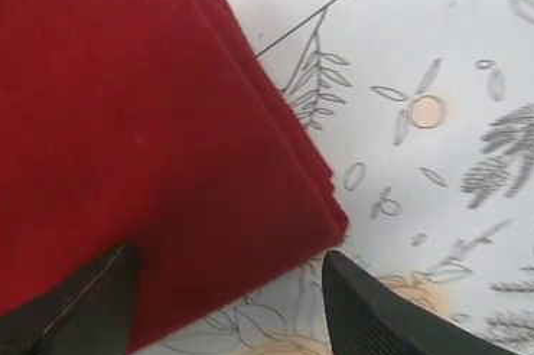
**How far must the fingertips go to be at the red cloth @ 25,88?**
About 6.6cm from the red cloth @ 25,88.

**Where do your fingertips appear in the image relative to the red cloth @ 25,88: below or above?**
In the image, the fingertips are below the red cloth @ 25,88.

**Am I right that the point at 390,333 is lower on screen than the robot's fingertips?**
Yes.

